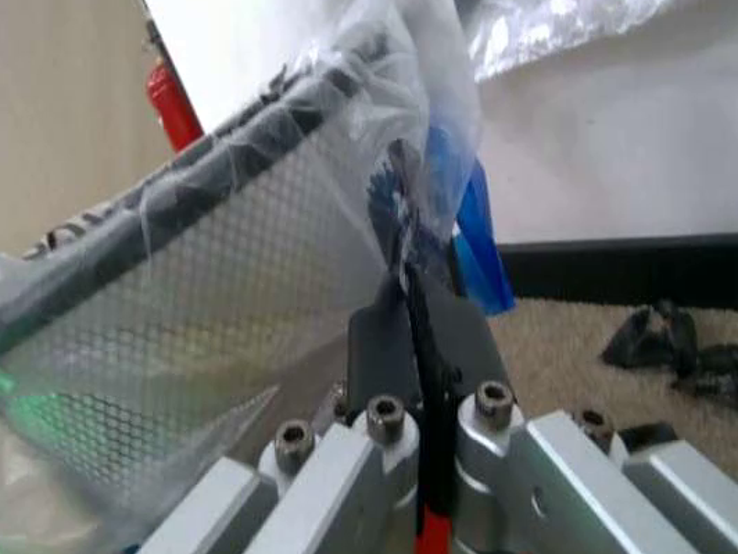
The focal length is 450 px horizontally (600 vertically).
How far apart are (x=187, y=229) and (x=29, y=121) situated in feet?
6.73

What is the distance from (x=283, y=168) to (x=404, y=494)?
0.234 ft

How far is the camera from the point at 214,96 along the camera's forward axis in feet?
2.79

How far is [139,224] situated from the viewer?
0.11 m

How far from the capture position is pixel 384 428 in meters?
0.09

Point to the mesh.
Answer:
[197,300]

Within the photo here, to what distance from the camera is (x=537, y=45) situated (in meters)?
0.34

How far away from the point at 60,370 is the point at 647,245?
413mm

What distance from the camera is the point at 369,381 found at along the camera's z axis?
3.89 inches

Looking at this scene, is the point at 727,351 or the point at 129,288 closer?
the point at 129,288

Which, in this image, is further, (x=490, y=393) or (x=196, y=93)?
(x=196, y=93)

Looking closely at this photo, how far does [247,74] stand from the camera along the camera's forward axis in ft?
2.39

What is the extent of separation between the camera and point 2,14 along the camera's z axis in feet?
5.13

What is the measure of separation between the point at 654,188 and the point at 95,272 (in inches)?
15.38

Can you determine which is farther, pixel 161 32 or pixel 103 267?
pixel 161 32

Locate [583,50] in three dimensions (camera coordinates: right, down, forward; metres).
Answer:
(0.167, -0.132, 0.354)

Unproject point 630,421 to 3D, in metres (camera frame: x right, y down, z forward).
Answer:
(0.196, 0.081, 0.337)

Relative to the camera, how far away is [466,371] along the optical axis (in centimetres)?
10.0

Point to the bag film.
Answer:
(404, 77)
